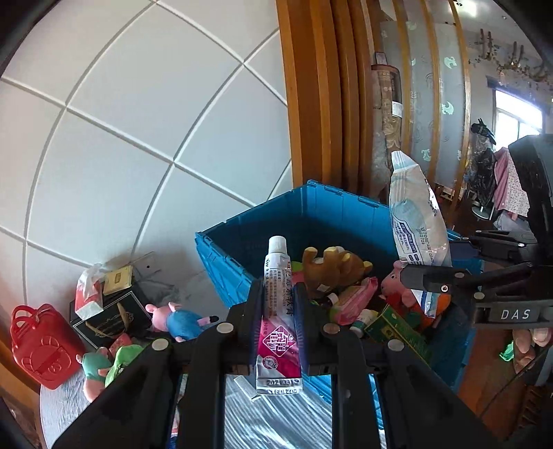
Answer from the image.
Input: Taking depth into account, what's the distance between point (267, 309) and point (146, 275) in m? Answer in JSON.
Output: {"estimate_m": 0.718}
Input: What is the true 3D distance from point (441, 170) to point (342, 136) in m? Answer in JSON.
Output: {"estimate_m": 0.852}
Input: Is point (146, 275) less than 0.99 m away from where the picture was taken? Answer in JSON.
Output: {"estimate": true}
Input: Which is nearer to us in this shot, point (331, 102) or point (392, 125)? Answer in JSON.
Output: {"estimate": "point (331, 102)"}
Input: depth of point (253, 293)
Answer in m. Answer in JSON.
Output: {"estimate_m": 0.106}
